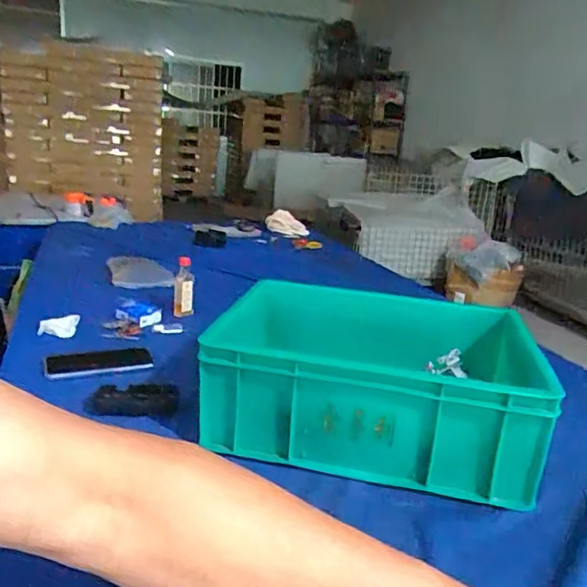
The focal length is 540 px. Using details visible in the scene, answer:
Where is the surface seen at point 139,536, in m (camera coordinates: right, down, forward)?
(-0.085, 0.135, 0.302)

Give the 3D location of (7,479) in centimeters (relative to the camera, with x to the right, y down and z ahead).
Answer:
(-13.7, 8.9, 25.9)

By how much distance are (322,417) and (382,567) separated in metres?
0.302

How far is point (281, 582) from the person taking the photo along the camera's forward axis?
0.309 meters

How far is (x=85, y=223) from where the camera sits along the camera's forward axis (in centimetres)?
186.7

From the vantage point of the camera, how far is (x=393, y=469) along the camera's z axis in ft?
2.049

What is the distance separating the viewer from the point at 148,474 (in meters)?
0.311

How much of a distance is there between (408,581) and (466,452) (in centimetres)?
30.5

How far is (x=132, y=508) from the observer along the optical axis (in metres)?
0.303

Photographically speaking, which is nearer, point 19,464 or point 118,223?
point 19,464

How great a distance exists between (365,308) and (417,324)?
0.274 ft

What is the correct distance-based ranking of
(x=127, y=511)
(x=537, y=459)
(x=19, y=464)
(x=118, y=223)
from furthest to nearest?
1. (x=118, y=223)
2. (x=537, y=459)
3. (x=127, y=511)
4. (x=19, y=464)

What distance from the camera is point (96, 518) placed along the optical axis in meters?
0.292

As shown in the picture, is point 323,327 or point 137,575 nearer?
point 137,575

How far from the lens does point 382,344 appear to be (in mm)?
861

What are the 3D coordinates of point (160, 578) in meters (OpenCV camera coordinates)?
(-0.074, 0.159, 0.304)

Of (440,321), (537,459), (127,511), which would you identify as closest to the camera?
(127,511)

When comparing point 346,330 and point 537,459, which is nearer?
point 537,459

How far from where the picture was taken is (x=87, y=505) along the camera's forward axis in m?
0.290

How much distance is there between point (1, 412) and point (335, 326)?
0.637 meters

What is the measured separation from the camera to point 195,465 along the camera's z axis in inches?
12.74

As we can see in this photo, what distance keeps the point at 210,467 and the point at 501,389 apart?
361 mm

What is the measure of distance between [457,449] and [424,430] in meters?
0.040
